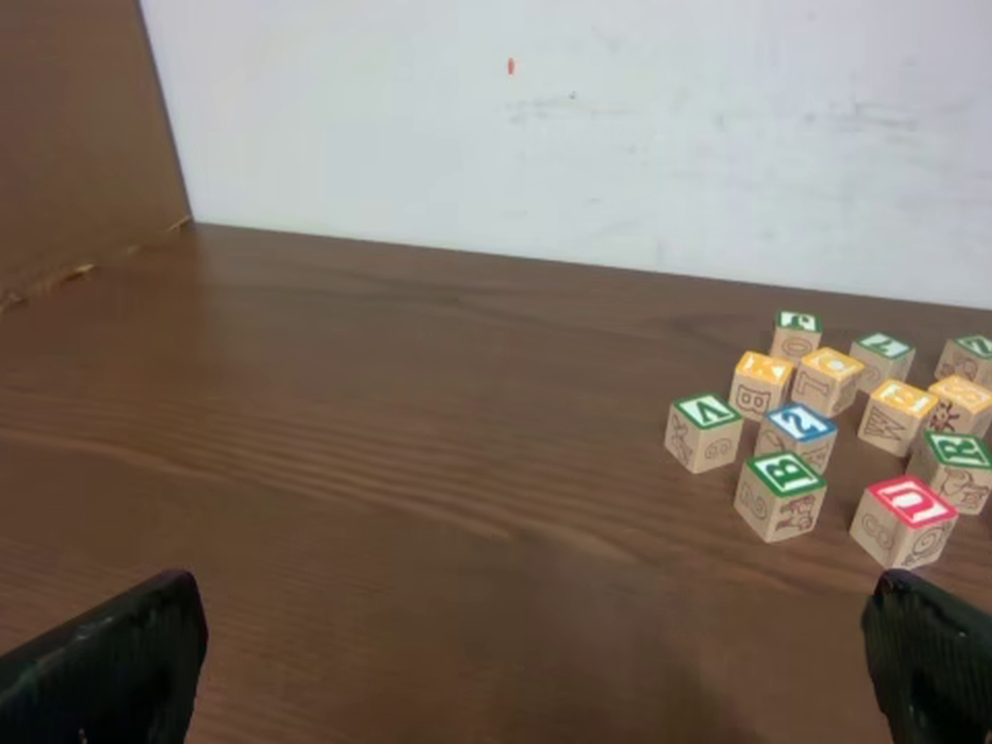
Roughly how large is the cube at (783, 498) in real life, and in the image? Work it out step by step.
Physical size: about 4.6 cm
Edges: (748, 462), (813, 528)
Size in the image = sqrt((813 - 748)^2 + (528 - 462)^2) = 93 px
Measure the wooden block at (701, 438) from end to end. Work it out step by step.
Physical size: about 4.4 cm
Edges: (695, 472), (710, 395)
Size in the image = sqrt((710 - 695)^2 + (472 - 395)^2) = 78 px
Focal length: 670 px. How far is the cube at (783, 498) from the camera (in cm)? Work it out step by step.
Distance from the camera = focal length * physical size / size in the image = 670 * 4.6 / 93 = 33.1 cm
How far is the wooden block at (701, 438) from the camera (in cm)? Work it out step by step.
Distance from the camera = focal length * physical size / size in the image = 670 * 4.4 / 78 = 37.8 cm
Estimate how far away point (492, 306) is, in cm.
54.7
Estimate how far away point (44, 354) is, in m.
0.470
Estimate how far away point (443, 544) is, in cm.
32.5
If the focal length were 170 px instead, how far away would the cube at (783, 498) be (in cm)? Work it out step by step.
Distance from the camera = focal length * physical size / size in the image = 170 * 4.6 / 93 = 8.4 cm
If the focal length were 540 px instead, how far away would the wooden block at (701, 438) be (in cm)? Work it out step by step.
Distance from the camera = focal length * physical size / size in the image = 540 * 4.4 / 78 = 30.5 cm
